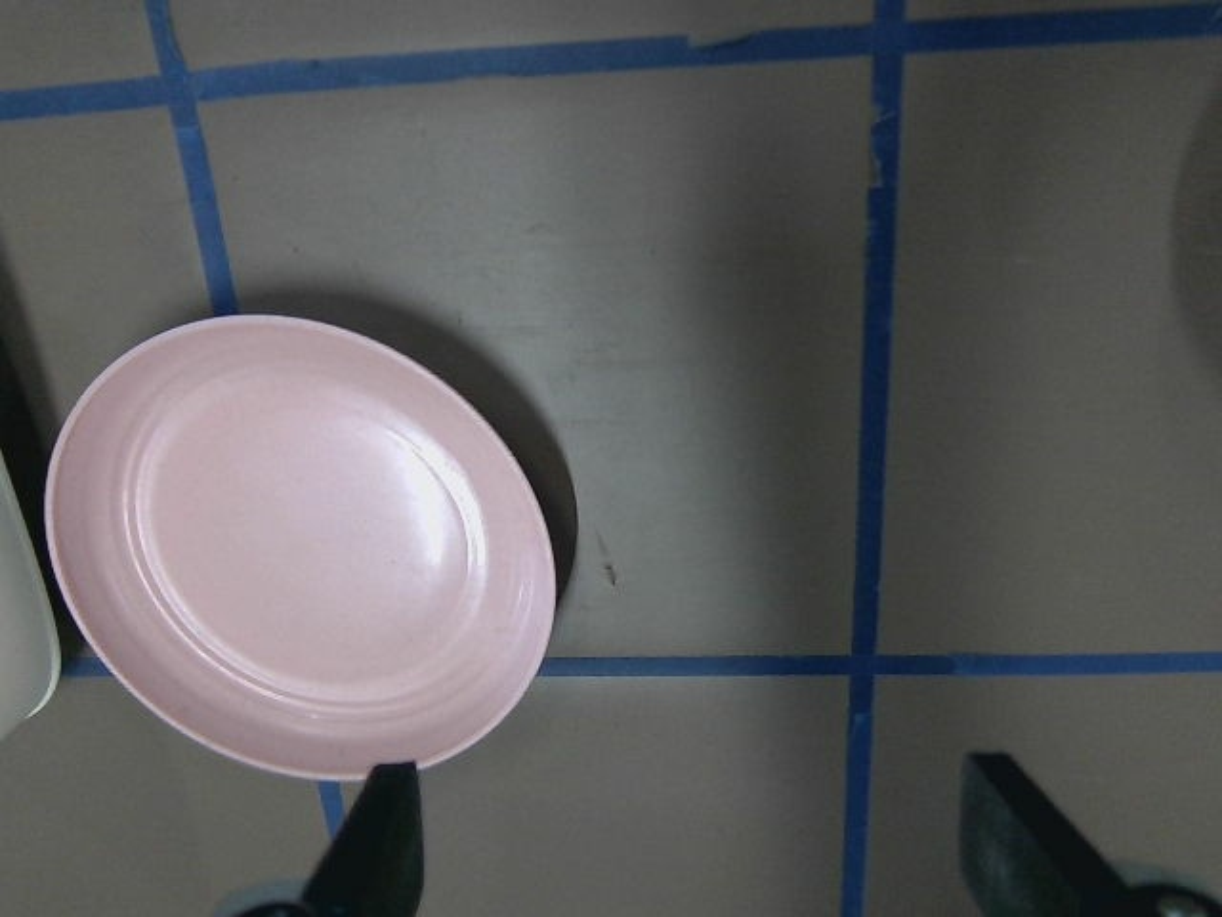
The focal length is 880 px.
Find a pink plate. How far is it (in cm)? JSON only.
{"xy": [302, 553], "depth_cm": 34.9}
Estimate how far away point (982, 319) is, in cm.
30.1
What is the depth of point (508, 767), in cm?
38.4
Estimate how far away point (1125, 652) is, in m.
0.346
